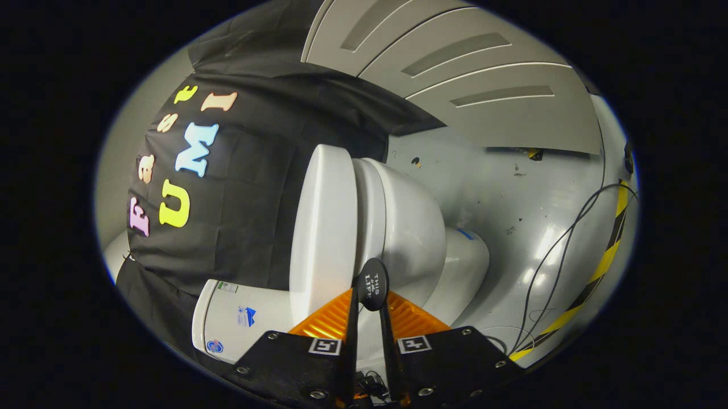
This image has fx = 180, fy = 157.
[request] Which is further into the scene, the toilet lid at (321,227) or the surface at (489,220)?
[reply] The surface at (489,220).
[request] depth check: the surface at (258,265) vs the surface at (228,190), which is farther
[reply] The surface at (258,265).
[request] Tell me which of the surface at (443,107) and the surface at (273,104) sits nearer to the lens.
[reply] The surface at (443,107).
